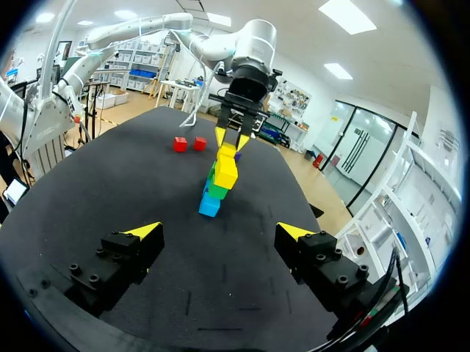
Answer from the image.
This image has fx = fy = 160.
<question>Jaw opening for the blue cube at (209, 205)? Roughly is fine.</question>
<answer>0.03 meters.</answer>
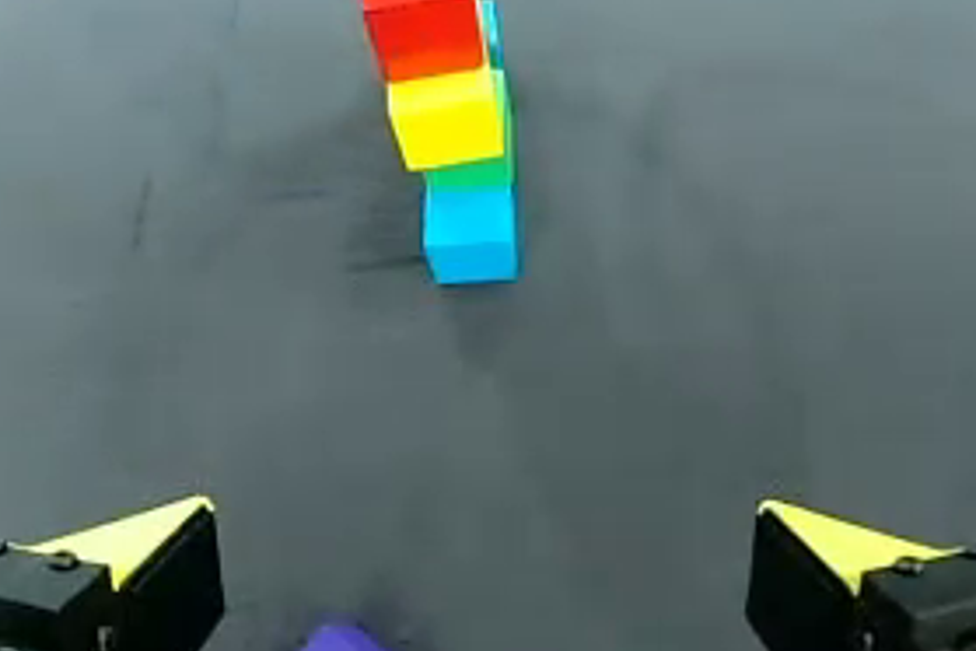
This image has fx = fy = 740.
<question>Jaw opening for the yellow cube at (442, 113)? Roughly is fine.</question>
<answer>0.03 meters.</answer>
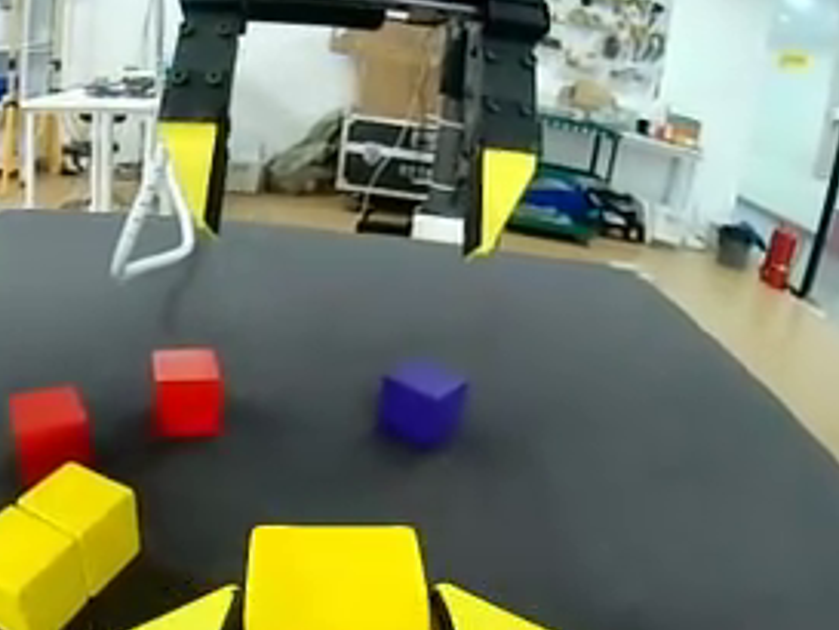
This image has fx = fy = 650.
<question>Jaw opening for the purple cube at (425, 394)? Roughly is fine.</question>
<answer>0.04 meters.</answer>
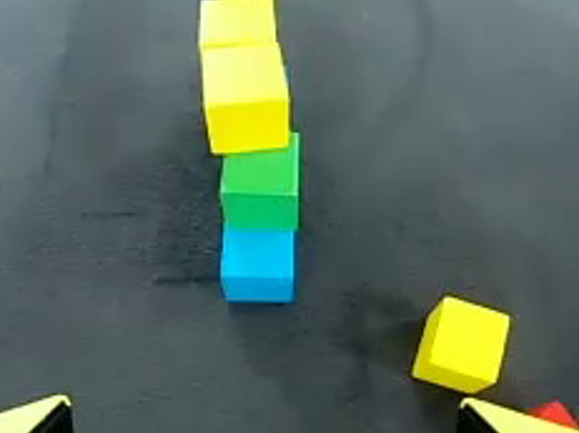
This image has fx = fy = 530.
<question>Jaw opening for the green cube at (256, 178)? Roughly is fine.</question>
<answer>0.03 meters.</answer>
